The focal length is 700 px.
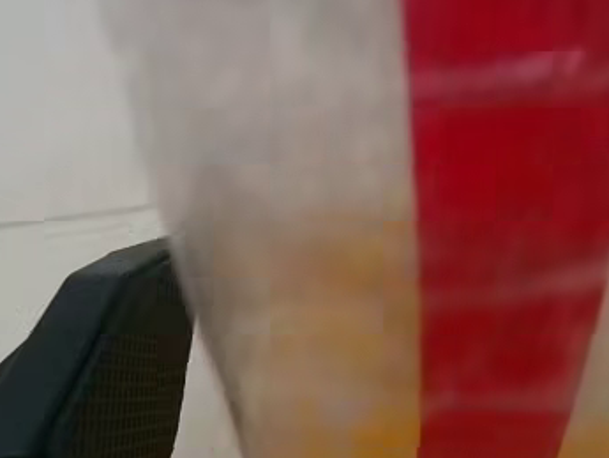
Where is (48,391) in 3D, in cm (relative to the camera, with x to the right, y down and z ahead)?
(-2.3, 1.4, 6.5)

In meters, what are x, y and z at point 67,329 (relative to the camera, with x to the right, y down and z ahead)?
(-0.023, 0.010, 0.070)

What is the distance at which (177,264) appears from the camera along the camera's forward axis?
0.090m

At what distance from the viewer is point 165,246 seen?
87 mm

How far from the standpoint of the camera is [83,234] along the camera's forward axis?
0.201m

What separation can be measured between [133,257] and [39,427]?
25 mm

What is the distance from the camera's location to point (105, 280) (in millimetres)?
76

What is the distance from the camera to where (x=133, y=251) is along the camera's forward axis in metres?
0.086

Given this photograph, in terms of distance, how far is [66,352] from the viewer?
0.223ft

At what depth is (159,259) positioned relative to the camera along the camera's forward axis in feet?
0.274

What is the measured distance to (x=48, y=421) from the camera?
63mm

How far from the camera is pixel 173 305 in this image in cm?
8.6

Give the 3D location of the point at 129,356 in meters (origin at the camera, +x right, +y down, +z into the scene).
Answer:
(-0.018, 0.013, 0.075)
